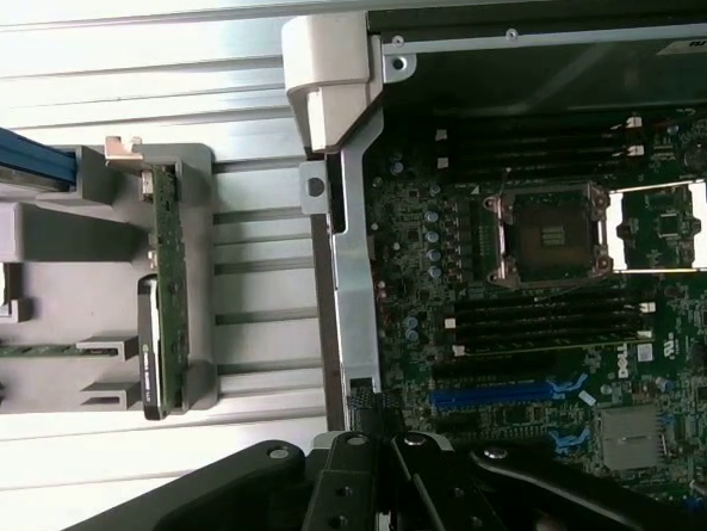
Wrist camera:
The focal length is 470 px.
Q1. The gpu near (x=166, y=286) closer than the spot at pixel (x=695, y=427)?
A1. Yes

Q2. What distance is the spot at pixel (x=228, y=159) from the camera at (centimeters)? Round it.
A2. Approximately 37 centimeters

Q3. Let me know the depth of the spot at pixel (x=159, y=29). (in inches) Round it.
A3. Approximately 14 inches

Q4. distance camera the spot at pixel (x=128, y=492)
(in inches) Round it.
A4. Approximately 15 inches

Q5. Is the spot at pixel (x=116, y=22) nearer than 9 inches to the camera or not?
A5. No

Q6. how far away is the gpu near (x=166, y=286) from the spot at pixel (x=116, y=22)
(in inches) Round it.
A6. Approximately 9 inches

